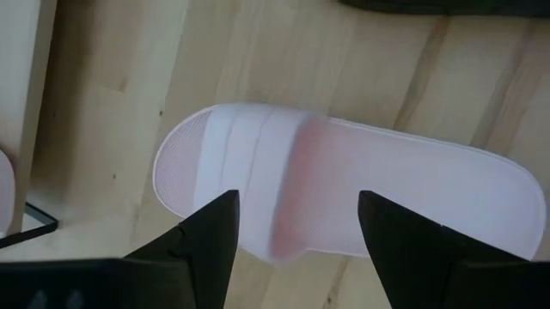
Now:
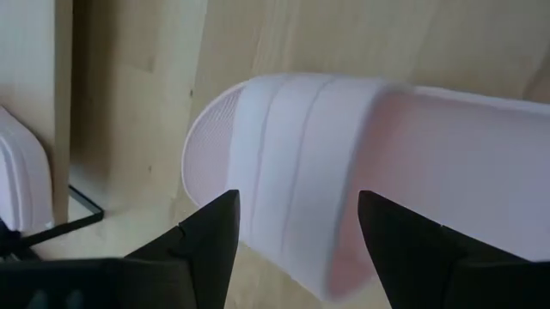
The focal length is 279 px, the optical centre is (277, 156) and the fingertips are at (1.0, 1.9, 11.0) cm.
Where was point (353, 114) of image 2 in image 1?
[288, 132]
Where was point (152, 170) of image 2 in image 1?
[116, 178]
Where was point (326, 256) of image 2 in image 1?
[271, 231]
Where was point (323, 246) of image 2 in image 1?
[269, 224]
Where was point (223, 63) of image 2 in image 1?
[191, 90]
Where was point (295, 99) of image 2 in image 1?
[249, 123]
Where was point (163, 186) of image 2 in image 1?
[126, 194]
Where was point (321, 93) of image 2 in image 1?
[269, 120]
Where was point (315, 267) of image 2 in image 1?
[261, 238]
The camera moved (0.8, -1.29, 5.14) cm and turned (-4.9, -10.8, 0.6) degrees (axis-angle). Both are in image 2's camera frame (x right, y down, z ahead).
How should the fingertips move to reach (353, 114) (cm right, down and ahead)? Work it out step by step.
Match in image 1: (288, 132)
Lens distortion: small, but the point shifts too little to triangulate reliably
Estimated depth: about 10.6 cm
Right of the camera = (x - centre x) * depth / focal length = (353 - 277) * 10.6 / 279 = 2.9 cm
Down from the camera = (y - centre y) * depth / focal length = (114 - 156) * 10.6 / 279 = -1.6 cm
Offset = (right, down, depth) - fingertips = (2.9, -1.6, 10.6) - (1.0, 1.9, 11.0) = (1.9, -3.5, -0.4) cm
Is that point where the fingertips would close? no
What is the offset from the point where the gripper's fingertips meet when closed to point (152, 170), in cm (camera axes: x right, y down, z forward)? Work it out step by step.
Match in image 1: (116, 178)
Lens distortion: small
Without the rotation = (116, 178) rotated by (4.9, 10.8, -0.6) degrees = (180, 154)
Parallax in x = 180 - 152 = 28 px
Pixels from centre = 180 - 277 = -97 px
Depth = (focal length * move right - pixels from centre * move ahead) / parallax = (279 * 0.8 - (-97) * 5.14) / 28 = (223.2 - (-498.58)) / 28 = 721.78 / 28 = 25.8 cm
Right of the camera = (x - centre x) * depth / focal length = (152 - 277) * 25.8 / 279 = -11.6 cm
Down from the camera = (y - centre y) * depth / focal length = (170 - 156) * 25.8 / 279 = 1.3 cm
Offset = (right, down, depth) - fingertips = (-11.6, 1.3, 25.8) - (1.0, 1.9, 11.0) = (-12.6, -0.6, 14.8) cm
Is that point where the fingertips would close? no
